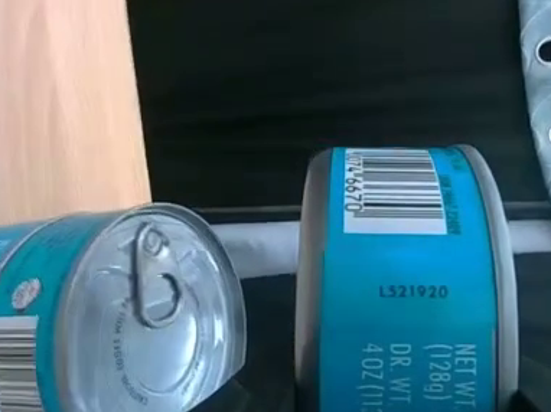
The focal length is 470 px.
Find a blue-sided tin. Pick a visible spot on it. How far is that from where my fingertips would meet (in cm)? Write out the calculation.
Where the fingertips would meet: pixel (383, 337), depth ≈ 10.9 cm
Blue-sided tin: pixel (408, 345), depth ≈ 7.5 cm
Ahead = object depth − fingertip depth = 7.5 − 10.9 = -3.4 cm
Right of the fingertips ≈ 0.1 cm
Down from the fingertips ≈ -0.5 cm
Straight-line distance = √(ahead² + right² + down²) = √((-3.4)² + 0.1² + (-0.5)²) = 3.4 cm
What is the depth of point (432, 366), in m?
0.075
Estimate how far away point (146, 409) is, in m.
0.128
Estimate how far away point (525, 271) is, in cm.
95.0
